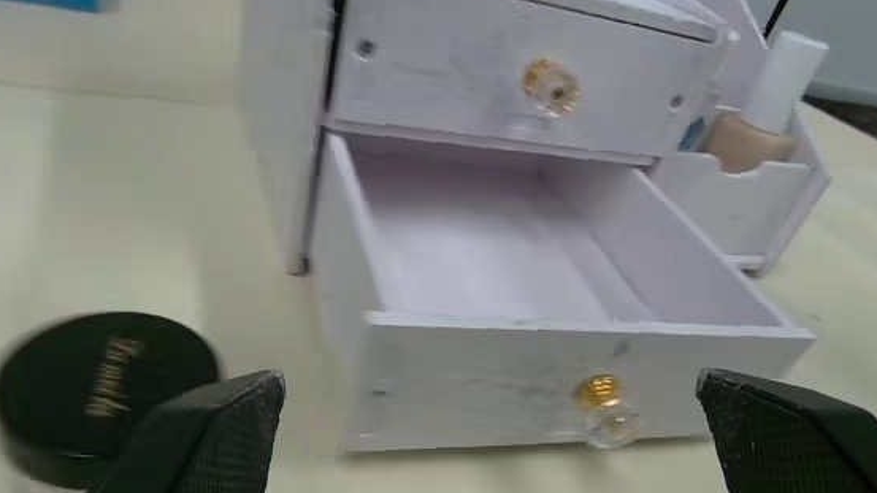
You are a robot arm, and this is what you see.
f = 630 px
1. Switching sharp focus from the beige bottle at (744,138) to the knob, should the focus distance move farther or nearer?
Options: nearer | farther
nearer
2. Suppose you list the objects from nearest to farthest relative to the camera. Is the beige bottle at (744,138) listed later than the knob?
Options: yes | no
yes
